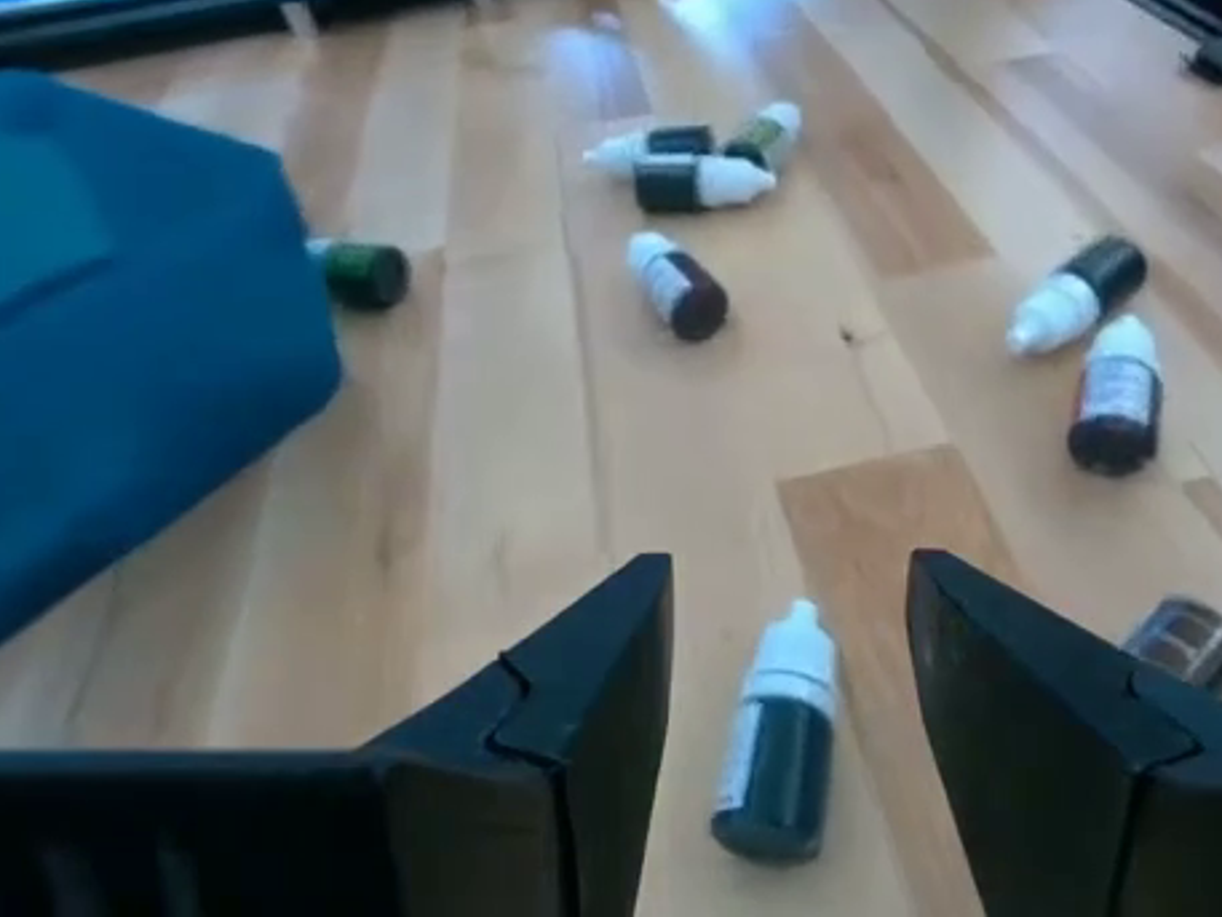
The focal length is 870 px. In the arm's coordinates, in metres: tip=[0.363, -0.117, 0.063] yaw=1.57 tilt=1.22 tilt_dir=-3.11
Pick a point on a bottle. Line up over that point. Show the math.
Bottle: at (774, 795)
Spot straight below the gripper: (810, 795)
Error right in the picture: about -0.006 m
Error up in the picture: about -0.001 m
Picture right, in the arm's axes = (cos(yaw), sin(yaw)) = (cos(1.57), sin(1.57)) = (0.001, 1.000)
Picture up, in the arm's axes = (-sin(yaw), cos(yaw)) = (-1.000, 0.001)
Move = error right * picture right + error up * picture up = -0.006 * (0.001, 1.000) + (-0.001) * (-1.000, 0.001) = (0.001, -0.006) m
Goal = tip + move = (0.363, -0.117) + (0.001, -0.006) = (0.364, -0.123) m
Distance to move = sqrt(0.001^2 + (-0.006)^2) = 0.006 m
Lined up before moving (within 0.02 m)? 0.006 < 0.02, so yes
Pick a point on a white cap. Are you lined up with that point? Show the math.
White cap: at (792, 672)
Spot straight below the gripper: (810, 795)
Error right in the picture: about -0.001 m
Error up in the picture: about 0.021 m
Picture right, in the arm's axes = (cos(yaw), sin(yaw)) = (cos(1.57), sin(1.57)) = (0.001, 1.000)
Picture up, in the arm's axes = (-sin(yaw), cos(yaw)) = (-1.000, 0.001)
Move = error right * picture right + error up * picture up = -0.001 * (0.001, 1.000) + 0.021 * (-1.000, 0.001) = (-0.021, -0.001) m
Goal = tip + move = (0.363, -0.117) + (-0.021, -0.001) = (0.342, -0.118) m
Distance to move = sqrt((-0.021)^2 + (-0.001)^2) = 0.021 m
Lined up (within 0.02 m)? 0.021 >= 0.02, so no
